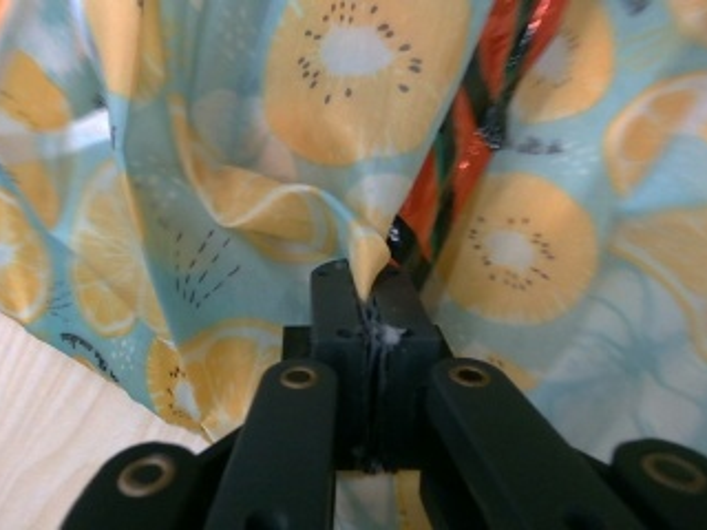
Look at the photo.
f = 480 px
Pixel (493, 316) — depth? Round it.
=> Pixel (493, 316) sits about 0.14m away.
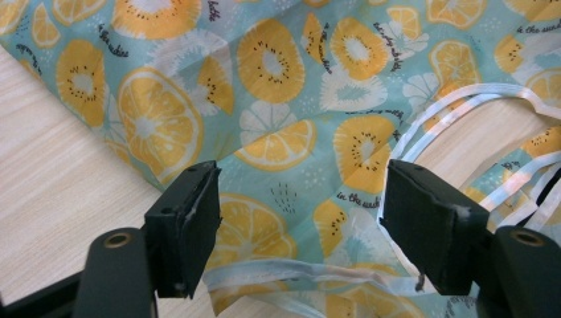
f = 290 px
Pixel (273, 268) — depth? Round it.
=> Pixel (273, 268) sits about 0.12m away.
